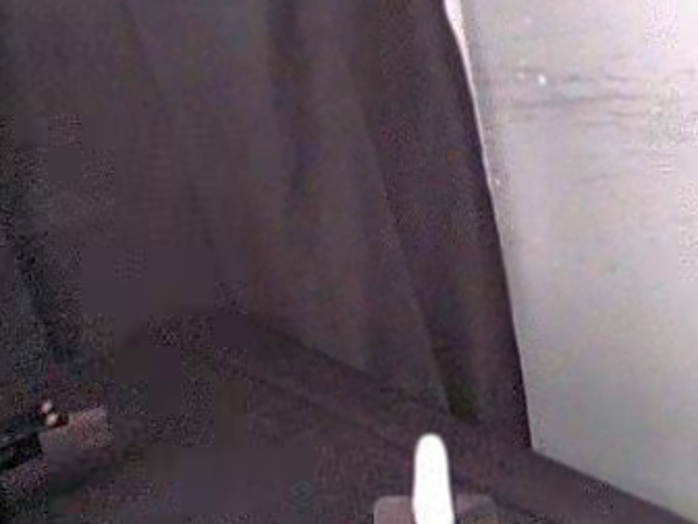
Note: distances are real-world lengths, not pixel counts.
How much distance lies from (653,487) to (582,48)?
484 millimetres

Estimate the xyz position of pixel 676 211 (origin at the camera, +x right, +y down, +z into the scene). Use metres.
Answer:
(0.295, -0.046, 0.724)

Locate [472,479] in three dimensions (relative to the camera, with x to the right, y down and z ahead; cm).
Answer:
(7.9, 13.8, 52.6)

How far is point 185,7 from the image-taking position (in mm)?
782

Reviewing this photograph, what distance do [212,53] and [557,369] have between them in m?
0.518

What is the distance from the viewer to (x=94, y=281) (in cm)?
82.3

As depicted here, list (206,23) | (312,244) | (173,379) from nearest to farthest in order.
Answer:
(173,379), (206,23), (312,244)

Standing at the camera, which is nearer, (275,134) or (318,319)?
(275,134)

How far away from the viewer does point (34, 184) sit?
0.775 m

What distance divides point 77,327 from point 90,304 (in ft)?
0.084

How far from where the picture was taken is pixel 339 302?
914mm

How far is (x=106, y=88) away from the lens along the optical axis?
2.559ft

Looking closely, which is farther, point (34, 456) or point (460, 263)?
point (460, 263)

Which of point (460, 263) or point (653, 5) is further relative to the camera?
point (460, 263)

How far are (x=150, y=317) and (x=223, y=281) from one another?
0.273 feet

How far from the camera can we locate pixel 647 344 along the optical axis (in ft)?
2.683

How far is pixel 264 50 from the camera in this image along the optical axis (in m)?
0.804

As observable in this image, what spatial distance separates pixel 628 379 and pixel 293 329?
365 mm

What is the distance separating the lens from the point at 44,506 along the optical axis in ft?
2.060

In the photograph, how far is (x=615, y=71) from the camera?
28.09 inches

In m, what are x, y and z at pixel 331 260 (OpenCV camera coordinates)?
(-0.019, -0.002, 0.898)

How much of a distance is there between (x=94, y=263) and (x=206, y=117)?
0.182m

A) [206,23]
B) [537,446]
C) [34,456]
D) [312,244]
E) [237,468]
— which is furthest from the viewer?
[537,446]
